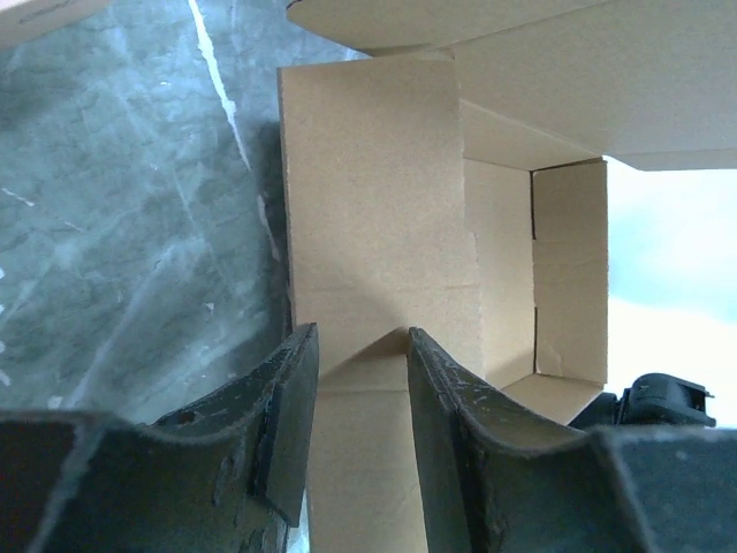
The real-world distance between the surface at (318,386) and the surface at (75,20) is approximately 0.141 m.
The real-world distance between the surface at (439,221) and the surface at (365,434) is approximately 0.079 m.
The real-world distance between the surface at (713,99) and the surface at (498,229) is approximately 0.158 m.
